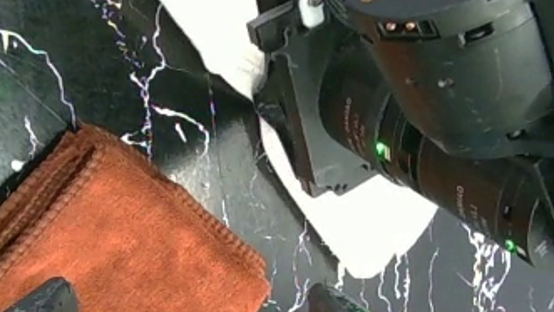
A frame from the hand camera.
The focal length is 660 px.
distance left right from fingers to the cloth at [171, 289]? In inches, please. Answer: Left: 0.6 in.
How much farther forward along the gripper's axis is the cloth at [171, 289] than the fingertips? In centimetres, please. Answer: 10.1 cm.
